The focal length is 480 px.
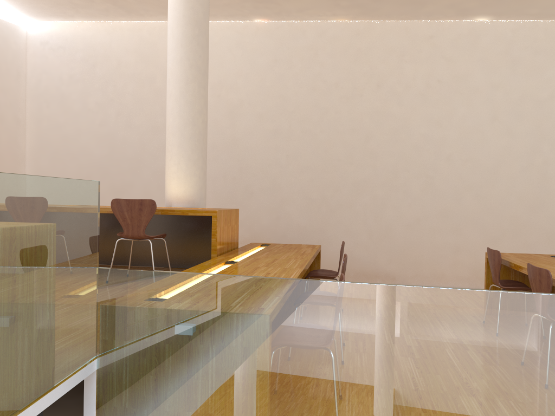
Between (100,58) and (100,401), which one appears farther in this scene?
(100,58)

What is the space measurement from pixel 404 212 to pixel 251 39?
10.1ft

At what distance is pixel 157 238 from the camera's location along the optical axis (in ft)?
13.6

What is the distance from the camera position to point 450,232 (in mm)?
6133

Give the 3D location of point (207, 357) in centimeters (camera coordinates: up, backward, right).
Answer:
(-61, -197, -29)

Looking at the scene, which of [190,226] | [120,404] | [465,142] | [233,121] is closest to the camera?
[120,404]

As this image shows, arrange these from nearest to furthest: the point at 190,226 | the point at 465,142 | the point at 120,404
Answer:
the point at 120,404, the point at 190,226, the point at 465,142

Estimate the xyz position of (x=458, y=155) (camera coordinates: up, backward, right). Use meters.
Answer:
(0.67, -6.11, 2.30)

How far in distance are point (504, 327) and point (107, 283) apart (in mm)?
1587

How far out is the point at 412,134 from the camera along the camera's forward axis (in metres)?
6.19

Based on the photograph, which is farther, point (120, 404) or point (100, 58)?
point (100, 58)

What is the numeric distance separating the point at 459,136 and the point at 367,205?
1.45 metres

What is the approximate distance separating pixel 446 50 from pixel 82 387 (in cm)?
558

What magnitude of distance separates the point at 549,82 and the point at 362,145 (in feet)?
7.83

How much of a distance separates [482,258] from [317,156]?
2.47 metres

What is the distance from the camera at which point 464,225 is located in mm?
6108

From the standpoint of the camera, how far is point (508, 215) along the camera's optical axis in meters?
6.02

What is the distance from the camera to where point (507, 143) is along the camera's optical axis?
6.02 m

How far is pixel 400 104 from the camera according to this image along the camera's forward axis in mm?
6207

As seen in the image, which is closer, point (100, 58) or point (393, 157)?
point (393, 157)

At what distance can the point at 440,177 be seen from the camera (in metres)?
6.14

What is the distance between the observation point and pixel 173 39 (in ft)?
16.0

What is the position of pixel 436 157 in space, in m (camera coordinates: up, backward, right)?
(0.64, -6.15, 2.03)
